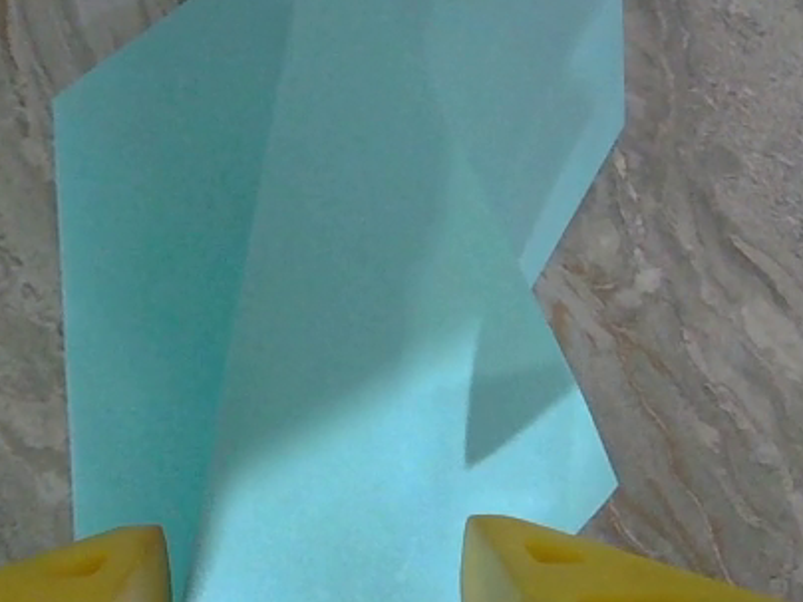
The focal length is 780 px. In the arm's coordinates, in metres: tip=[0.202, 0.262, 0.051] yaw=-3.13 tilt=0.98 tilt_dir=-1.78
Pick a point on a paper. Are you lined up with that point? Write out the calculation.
Paper: at (317, 368)
Going straight down, the gripper lands at: (298, 568)
Error right in the picture ≈ -0.002 m
Error up in the picture ≈ 0.022 m
Picture right, in the arm's axes = (cos(yaw), sin(yaw)) = (cos(-3.13), sin(-3.13)) = (-1.000, -0.012)
Picture up, in the arm's axes = (-sin(yaw), cos(yaw)) = (0.012, -1.000)
Move = error right * picture right + error up * picture up = -0.002 * (-1.000, -0.012) + 0.022 * (0.012, -1.000) = (0.002, -0.022) m
Goal = tip + move = (0.202, 0.262) + (0.002, -0.022) = (0.204, 0.240) m
Length of the move = sqrt(0.002^2 + (-0.022)^2) = 0.022 m
Lined up (within 0.02 m)? 0.022 >= 0.02, so no
